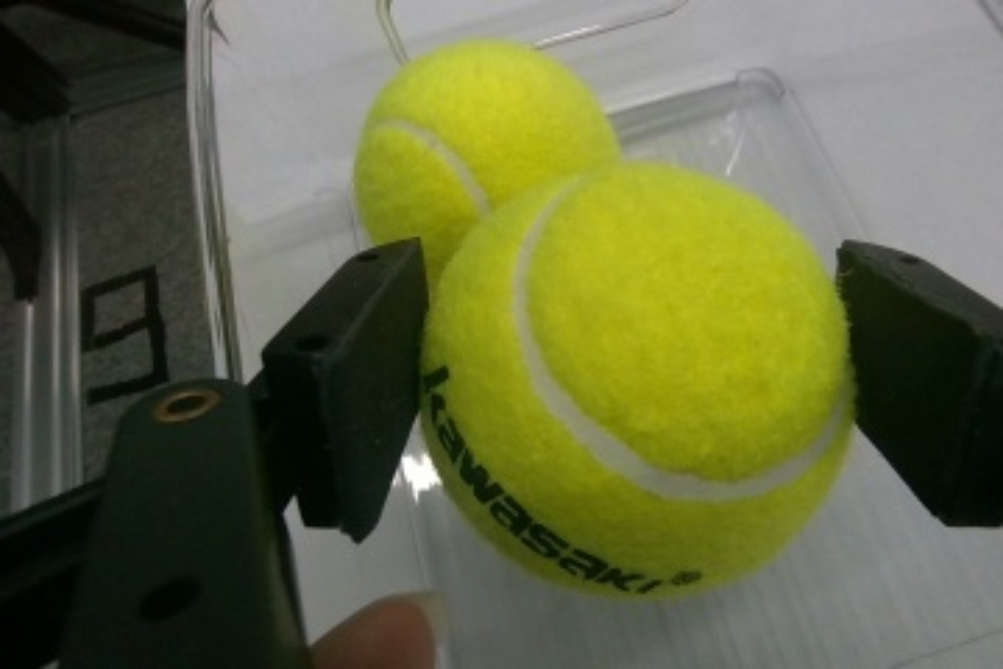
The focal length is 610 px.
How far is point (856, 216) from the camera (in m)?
0.19
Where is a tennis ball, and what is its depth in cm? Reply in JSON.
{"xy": [636, 380], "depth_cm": 7.8}
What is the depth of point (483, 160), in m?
0.12
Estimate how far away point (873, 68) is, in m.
0.21
